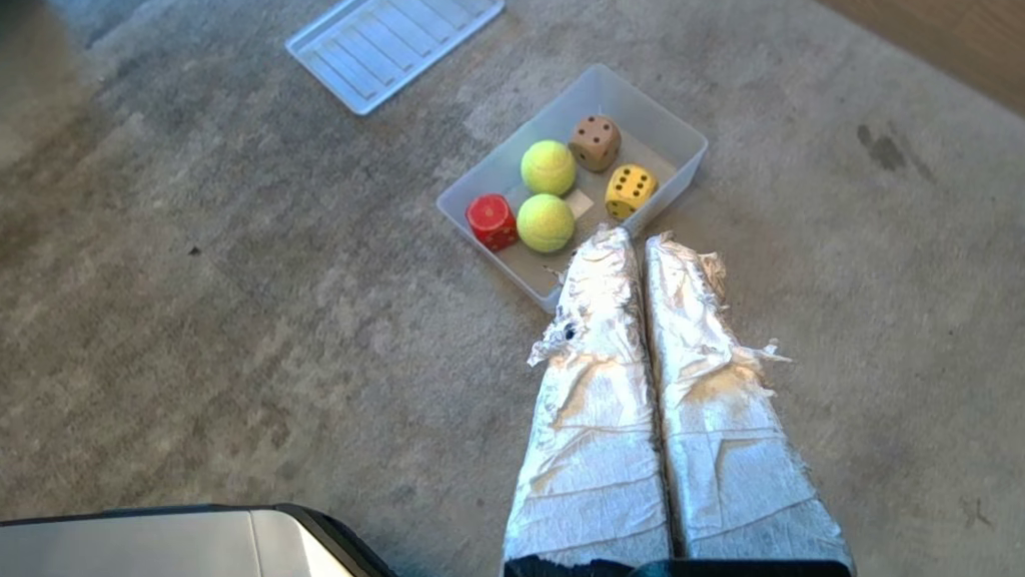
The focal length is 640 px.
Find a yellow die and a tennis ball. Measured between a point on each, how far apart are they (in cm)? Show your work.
Yellow die: pixel (632, 185), depth ≈ 73.8 cm
Tennis ball: pixel (547, 225), depth ≈ 71.8 cm
Offset across the image ≈ 10.8 cm
Depth offset = 73.8 - 71.8 = 2.0 cm
Distance = sqrt(offset across the image^2 + depth offset^2) = sqrt(10.8^2 + 2.0^2) = 11.0 cm
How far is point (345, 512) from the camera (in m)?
0.672
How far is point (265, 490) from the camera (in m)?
0.686
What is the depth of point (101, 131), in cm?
88.6
